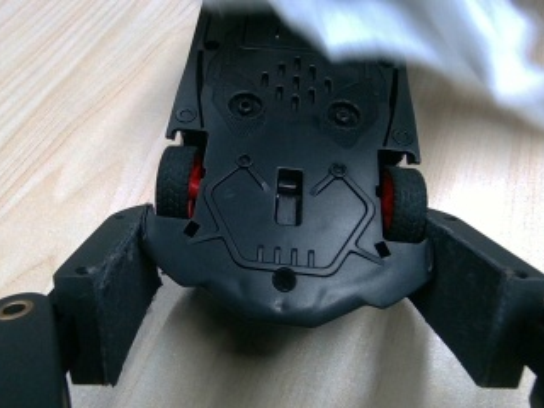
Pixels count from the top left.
Give the depth of the black toy car near x=284, y=226 relative to the camera.
Approx. 7.7 centimetres
how far apart the black toy car near x=284, y=226 and the wipe near x=464, y=38
Approx. 7.6 centimetres
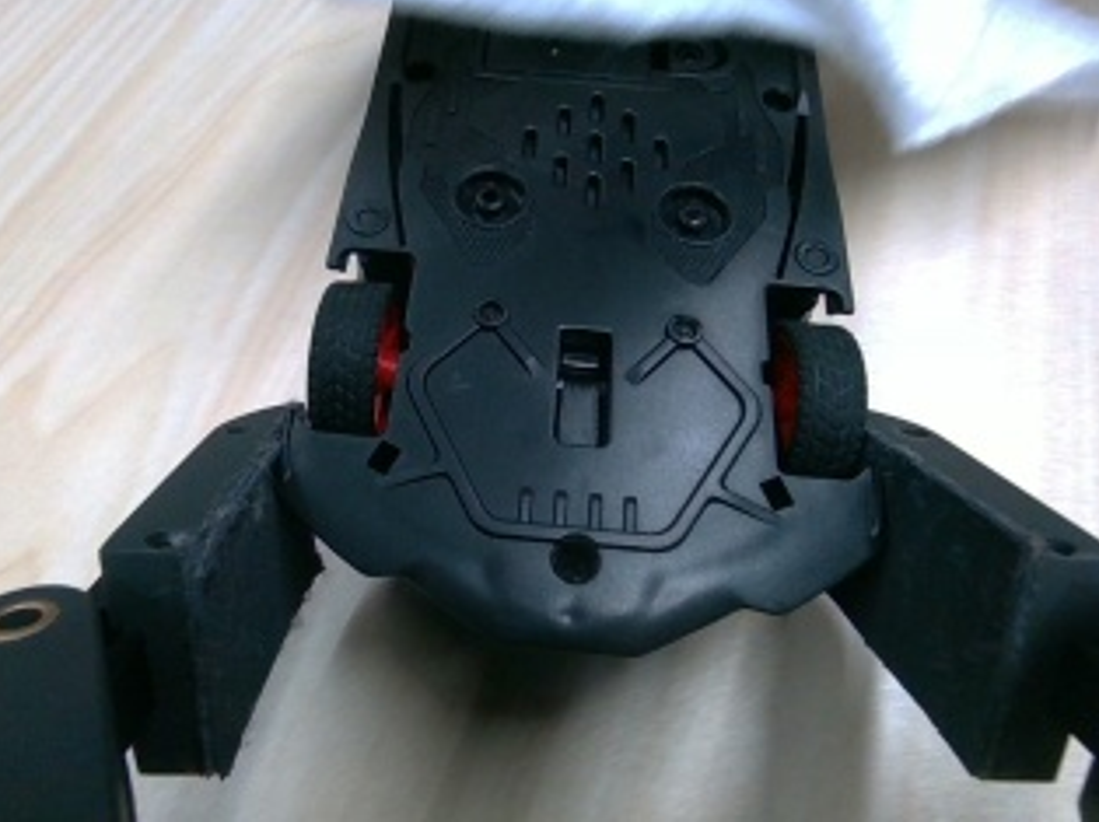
Give the depth of the black toy car near x=575, y=456 relative to the camera.
Approx. 7.7 centimetres
how far apart the white wipe near x=901, y=40 and the black toy car near x=575, y=456
Approx. 7.9 centimetres
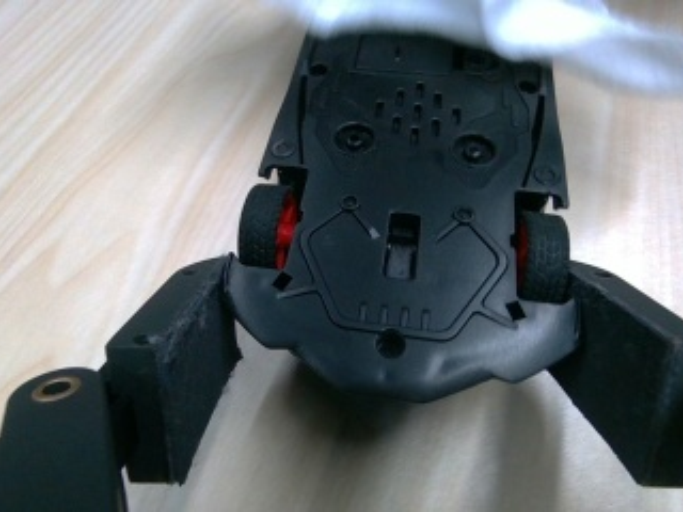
Give the depth of the white wipe near x=566, y=33 relative to the camera.
Approx. 9.6 centimetres
how far apart the black toy car near x=400, y=272 and the white wipe near x=566, y=33
Approx. 6.3 centimetres
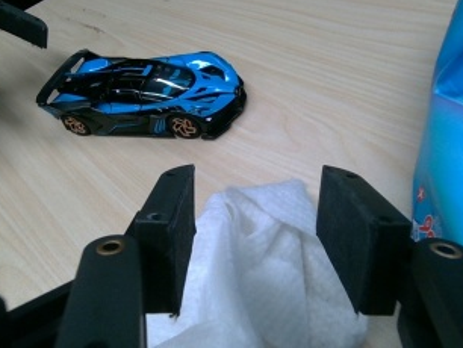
Give the depth of the car near x=170, y=96 relative to the camera.
Approx. 21.9 centimetres
how far apart the car near x=170, y=96 and the soft white wipe near x=267, y=298
Approx. 14.2 centimetres
